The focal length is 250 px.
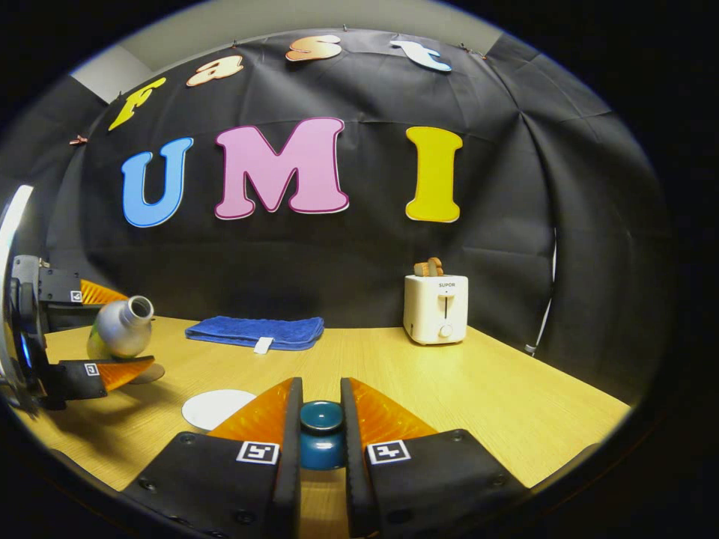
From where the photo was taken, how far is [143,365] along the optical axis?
15.7 centimetres

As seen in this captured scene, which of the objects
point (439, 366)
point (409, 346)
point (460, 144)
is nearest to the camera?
point (439, 366)

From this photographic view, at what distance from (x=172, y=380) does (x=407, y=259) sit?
62.1cm

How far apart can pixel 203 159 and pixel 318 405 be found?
0.774 meters

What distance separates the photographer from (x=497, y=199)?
0.578 meters

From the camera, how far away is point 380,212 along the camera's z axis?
2.028ft

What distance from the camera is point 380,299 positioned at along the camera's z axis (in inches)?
26.33

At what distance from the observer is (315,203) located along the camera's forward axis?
1.967ft

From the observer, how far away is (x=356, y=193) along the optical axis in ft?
1.975

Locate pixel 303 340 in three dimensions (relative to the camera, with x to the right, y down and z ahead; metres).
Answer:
(-0.121, 0.183, 0.503)

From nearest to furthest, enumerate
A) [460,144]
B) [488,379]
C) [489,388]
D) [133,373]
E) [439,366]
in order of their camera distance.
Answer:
[133,373] < [489,388] < [488,379] < [439,366] < [460,144]

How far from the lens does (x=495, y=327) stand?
1.989 feet

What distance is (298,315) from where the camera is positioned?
0.665 m

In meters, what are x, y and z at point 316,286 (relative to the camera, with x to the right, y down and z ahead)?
(-0.118, 0.053, 0.650)

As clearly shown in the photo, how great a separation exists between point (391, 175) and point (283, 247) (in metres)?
0.367

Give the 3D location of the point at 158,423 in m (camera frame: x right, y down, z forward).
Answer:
(-0.209, 0.195, 0.136)

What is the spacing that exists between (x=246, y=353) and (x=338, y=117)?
28.45 inches

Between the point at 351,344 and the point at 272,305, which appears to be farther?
the point at 272,305

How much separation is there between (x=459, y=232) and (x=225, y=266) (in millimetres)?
683

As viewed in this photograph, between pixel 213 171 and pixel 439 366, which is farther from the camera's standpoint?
pixel 213 171

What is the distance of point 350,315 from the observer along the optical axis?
674mm

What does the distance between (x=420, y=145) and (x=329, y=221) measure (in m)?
0.353

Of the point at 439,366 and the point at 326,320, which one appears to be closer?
the point at 439,366
